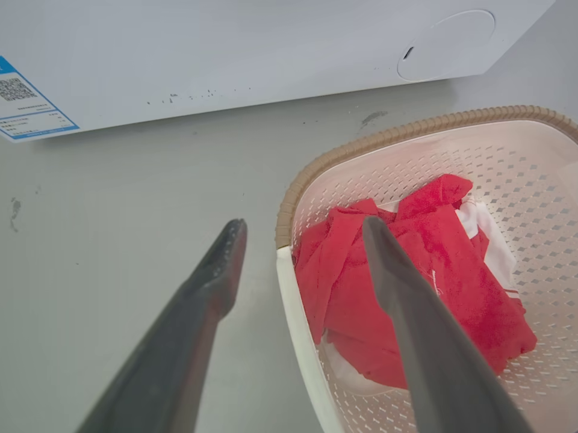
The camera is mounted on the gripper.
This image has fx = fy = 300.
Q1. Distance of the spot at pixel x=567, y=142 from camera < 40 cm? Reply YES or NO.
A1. YES.

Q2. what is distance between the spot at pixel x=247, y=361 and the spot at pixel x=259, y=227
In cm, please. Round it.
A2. 14 cm.

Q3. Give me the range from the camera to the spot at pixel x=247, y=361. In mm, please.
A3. 312 mm.

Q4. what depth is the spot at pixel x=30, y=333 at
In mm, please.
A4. 315 mm.

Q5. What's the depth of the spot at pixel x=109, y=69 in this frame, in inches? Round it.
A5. 10 in.

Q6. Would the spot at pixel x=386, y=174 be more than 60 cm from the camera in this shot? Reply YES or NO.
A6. NO.

